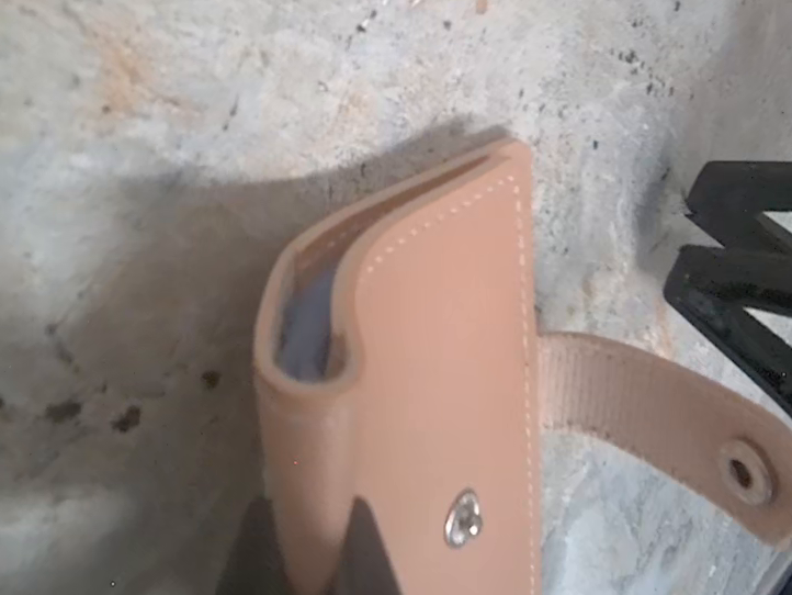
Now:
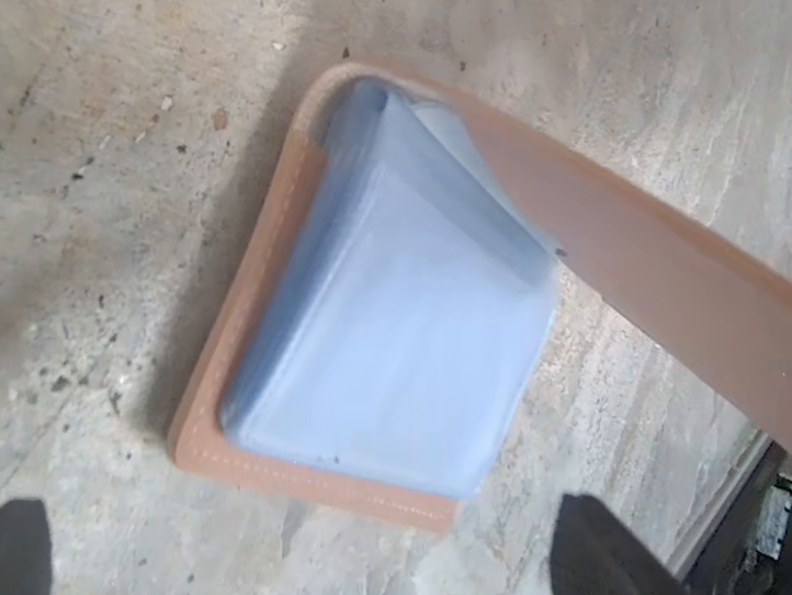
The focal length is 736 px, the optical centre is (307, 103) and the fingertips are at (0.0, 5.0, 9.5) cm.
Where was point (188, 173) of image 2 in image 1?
[448, 53]
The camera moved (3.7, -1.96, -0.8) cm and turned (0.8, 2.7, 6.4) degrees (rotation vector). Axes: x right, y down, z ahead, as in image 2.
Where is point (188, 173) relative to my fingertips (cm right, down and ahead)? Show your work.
Match in image 1: (448, 53)
Lens distortion: small
Corrected for the turn = (448, 53) rotated by (-0.8, -2.7, -6.4) degrees = (406, 50)
Parallax in x = 406 - 188 = 218 px
Pixels from centre = 406 - 307 = 99 px
Depth = (focal length · move right - pixels from centre · move ahead) / parallax = (736 · 3.7 - 99 · (-0.8)) / 218 = (2723.2 - (-79.2)) / 218 = 2802.4 / 218 = 12.9 cm
Right of the camera = (x - centre x) · depth / focal length = (188 - 307) · 12.9 / 736 = -2.1 cm
Down from the camera = (y - centre y) · depth / focal length = (173 - 103) · 12.9 / 736 = 1.2 cm
Offset = (right, down, depth) - fingertips = (-2.1, 1.2, 12.9) - (0.0, 5.0, 9.5) = (-2.1, -3.8, 3.4) cm
Between the fingers? no
